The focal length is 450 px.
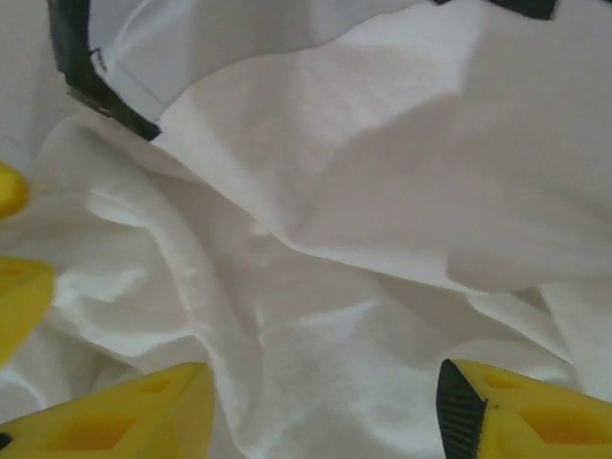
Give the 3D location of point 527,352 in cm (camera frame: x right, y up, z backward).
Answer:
(6.4, -3.6, -12.9)

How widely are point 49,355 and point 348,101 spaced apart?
0.15 metres

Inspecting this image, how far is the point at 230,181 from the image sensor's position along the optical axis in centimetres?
12.5

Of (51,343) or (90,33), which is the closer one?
(90,33)

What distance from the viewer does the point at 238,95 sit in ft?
0.39

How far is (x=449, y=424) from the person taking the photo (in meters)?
0.09

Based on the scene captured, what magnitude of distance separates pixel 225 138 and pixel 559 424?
0.09 m

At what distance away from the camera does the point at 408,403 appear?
0.452 ft

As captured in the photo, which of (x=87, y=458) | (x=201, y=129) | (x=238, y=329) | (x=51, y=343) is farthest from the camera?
(x=51, y=343)

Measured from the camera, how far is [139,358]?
151 mm

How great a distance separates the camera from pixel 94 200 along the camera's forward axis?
15.2 centimetres

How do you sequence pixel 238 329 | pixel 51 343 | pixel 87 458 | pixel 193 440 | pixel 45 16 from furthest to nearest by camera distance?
1. pixel 45 16
2. pixel 51 343
3. pixel 238 329
4. pixel 193 440
5. pixel 87 458

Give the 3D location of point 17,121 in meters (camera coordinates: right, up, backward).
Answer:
(-0.155, 0.058, -0.243)

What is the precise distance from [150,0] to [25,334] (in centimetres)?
9.8

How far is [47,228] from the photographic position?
0.530 ft

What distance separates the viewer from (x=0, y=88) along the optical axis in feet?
0.83

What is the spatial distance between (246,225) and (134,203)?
1.45 inches

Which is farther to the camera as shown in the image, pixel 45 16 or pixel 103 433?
pixel 45 16

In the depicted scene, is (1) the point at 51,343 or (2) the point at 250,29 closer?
(2) the point at 250,29

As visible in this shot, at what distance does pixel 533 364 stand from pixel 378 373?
4.5 cm

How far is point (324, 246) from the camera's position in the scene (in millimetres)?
127

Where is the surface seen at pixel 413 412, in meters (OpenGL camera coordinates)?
(0.033, -0.055, -0.137)

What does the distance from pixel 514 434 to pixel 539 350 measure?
2.98 inches
